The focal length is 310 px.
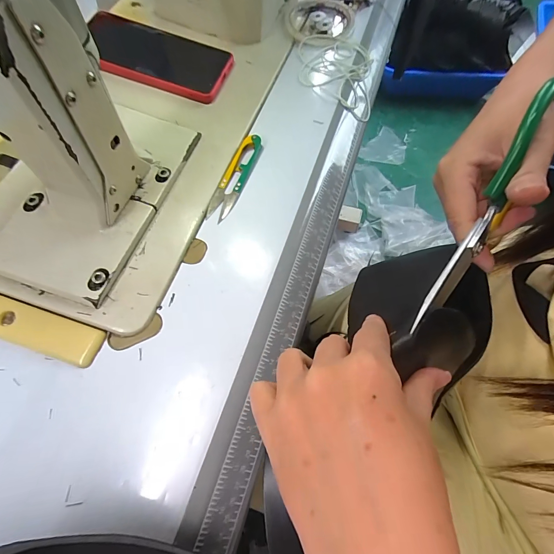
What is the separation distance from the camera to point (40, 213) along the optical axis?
0.266m

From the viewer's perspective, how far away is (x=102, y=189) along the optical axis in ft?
0.790

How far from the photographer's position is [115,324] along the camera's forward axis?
0.798 ft

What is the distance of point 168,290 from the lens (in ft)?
0.851

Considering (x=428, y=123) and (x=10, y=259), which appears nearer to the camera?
(x=10, y=259)

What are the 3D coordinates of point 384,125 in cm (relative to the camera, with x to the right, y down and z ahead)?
(48.2, -67.9, 139.8)

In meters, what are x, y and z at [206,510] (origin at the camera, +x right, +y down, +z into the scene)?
(-0.045, 0.149, 0.196)

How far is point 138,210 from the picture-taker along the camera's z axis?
275mm

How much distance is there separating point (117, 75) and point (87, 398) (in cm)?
33.3

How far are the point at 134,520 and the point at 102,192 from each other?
22.6 centimetres

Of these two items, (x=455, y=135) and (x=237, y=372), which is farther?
(x=455, y=135)

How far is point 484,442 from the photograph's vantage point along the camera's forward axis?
25.1 cm

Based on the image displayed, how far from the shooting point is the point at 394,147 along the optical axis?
1.342 meters

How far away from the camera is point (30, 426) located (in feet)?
0.711

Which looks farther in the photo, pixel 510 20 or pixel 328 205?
pixel 510 20

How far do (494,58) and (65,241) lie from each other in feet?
5.440

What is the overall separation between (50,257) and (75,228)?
3.0 cm

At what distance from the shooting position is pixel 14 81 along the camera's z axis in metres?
0.159

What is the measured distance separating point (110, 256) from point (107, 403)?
0.114 m

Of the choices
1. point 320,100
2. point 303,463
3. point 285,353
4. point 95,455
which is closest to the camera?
point 303,463

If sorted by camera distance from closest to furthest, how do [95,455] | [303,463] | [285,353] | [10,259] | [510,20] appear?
[303,463]
[285,353]
[95,455]
[10,259]
[510,20]

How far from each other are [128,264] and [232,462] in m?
0.175

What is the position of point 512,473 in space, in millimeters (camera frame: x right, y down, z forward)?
(167, 139, 214)
